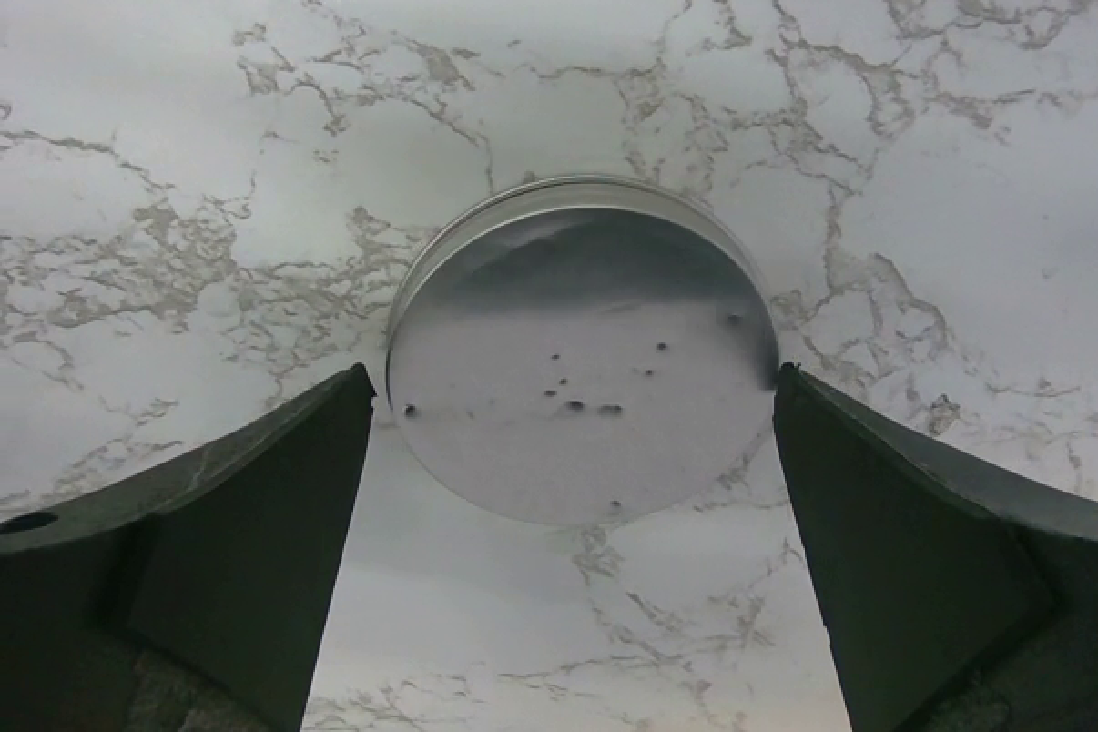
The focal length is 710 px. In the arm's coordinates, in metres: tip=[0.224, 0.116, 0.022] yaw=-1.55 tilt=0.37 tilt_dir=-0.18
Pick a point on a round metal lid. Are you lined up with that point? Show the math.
Round metal lid: at (585, 341)
Where the gripper would land: (570, 392)
Offset right in the image ≈ 0.003 m
Offset up in the image ≈ 0.013 m
Image right, in the arm's axes = (cos(yaw), sin(yaw)) = (cos(-1.55), sin(-1.55)) = (0.021, -1.000)
Image up, in the arm's axes = (-sin(yaw), cos(yaw)) = (1.000, 0.021)
Move = offset right × image right + offset up × image up = 0.003 × (0.021, -1.000) + 0.013 × (1.000, 0.021) = (0.013, -0.003) m
Goal = tip + move = (0.224, 0.116) + (0.013, -0.003) = (0.237, 0.113) m
Length of the move = √(0.013² + (-0.003)²) = 0.013 m
Lined up (within 0.02 m)? 0.013 < 0.02, so yes
